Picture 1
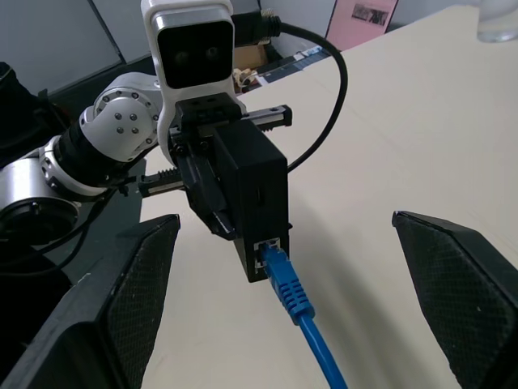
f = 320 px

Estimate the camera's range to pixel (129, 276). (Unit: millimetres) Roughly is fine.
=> 65
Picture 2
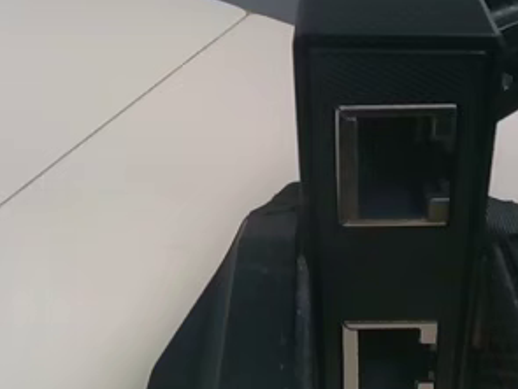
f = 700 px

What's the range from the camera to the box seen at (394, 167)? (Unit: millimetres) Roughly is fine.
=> 73
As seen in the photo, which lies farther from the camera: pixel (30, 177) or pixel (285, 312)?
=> pixel (30, 177)
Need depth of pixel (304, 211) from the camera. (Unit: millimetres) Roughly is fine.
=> 77
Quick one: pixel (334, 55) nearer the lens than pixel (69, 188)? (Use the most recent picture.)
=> yes
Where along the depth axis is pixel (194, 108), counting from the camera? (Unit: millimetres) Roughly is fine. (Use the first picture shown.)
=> 173
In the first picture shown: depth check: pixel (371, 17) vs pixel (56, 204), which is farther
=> pixel (371, 17)
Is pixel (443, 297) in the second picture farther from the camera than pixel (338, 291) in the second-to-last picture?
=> no
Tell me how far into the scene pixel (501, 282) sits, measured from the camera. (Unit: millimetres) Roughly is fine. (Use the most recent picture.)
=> 73
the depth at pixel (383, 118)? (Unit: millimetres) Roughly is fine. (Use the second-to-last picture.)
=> 466
